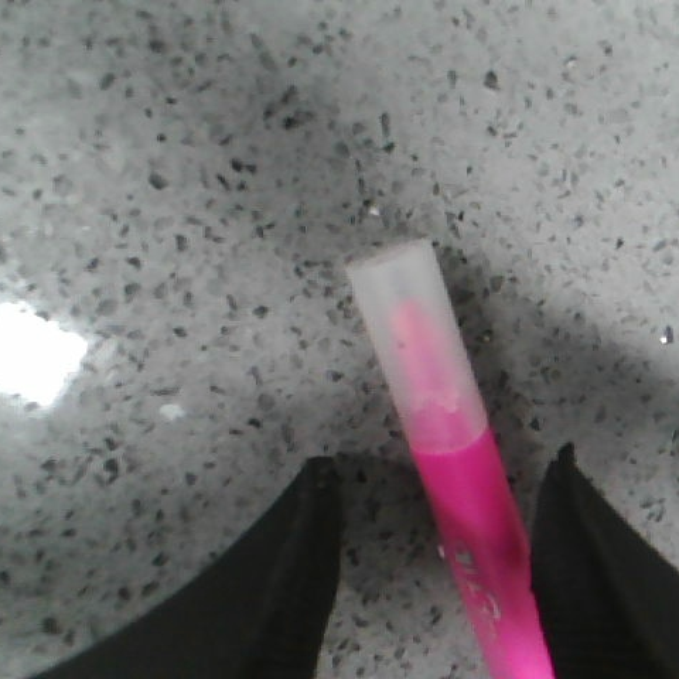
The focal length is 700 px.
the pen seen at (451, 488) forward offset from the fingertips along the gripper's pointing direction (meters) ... 0.006
